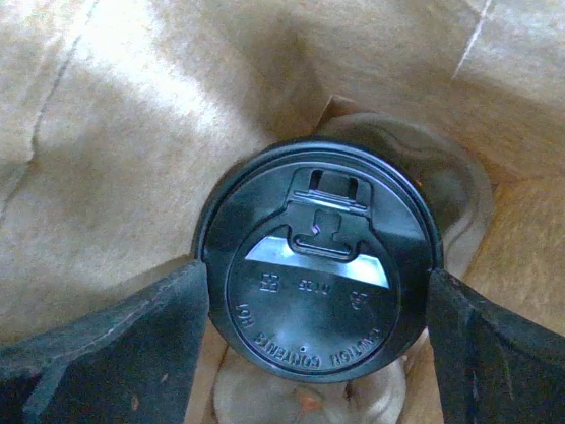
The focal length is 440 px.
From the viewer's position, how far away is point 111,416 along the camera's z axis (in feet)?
0.29

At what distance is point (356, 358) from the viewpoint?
0.475ft

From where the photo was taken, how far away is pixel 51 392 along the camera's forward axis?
71 mm

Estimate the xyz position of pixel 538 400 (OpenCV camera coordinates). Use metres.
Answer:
(0.038, 0.028, 0.060)

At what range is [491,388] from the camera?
0.08 m

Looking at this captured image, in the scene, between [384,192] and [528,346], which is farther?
[384,192]

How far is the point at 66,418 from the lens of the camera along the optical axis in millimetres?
75

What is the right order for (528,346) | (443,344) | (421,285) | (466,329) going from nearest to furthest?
(528,346) → (466,329) → (443,344) → (421,285)

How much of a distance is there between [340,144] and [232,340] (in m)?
0.07

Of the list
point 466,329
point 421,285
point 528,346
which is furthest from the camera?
point 421,285

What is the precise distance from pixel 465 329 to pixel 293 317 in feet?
0.21

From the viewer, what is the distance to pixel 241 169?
0.479 ft

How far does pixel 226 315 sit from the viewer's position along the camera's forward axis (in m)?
0.15

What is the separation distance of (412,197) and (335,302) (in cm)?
4.3

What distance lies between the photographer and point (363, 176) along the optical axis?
14.0 centimetres

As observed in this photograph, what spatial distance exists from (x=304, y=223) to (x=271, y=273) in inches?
0.78

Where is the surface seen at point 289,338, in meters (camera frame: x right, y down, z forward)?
(0.003, 0.042, 0.146)

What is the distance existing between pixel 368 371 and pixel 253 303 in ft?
0.15

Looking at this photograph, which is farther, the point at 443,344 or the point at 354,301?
the point at 354,301

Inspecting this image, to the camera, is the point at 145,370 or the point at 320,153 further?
the point at 320,153

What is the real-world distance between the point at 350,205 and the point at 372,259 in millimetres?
19

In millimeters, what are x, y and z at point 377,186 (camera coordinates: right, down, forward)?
(31, -8, 140)

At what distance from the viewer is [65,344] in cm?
8.6
